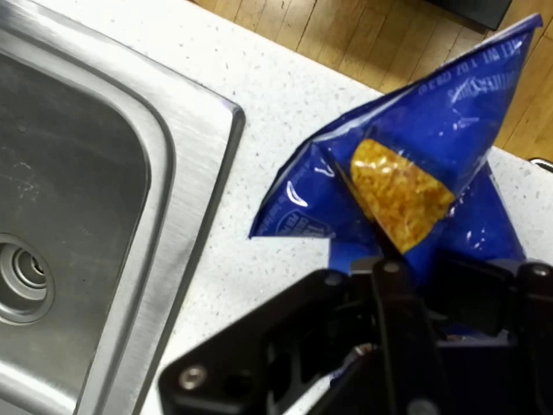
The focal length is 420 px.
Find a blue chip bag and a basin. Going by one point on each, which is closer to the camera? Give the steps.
Blue chip bag: pixel (408, 144), depth ≈ 13.4 cm
Basin: pixel (93, 140), depth ≈ 41.8 cm
Depths: 13.4 < 41.8
Closer: blue chip bag
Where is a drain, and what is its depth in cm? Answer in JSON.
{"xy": [8, 278], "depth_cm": 51.3}
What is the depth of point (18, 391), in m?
0.490
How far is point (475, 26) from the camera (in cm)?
99.7
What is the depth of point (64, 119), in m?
0.416
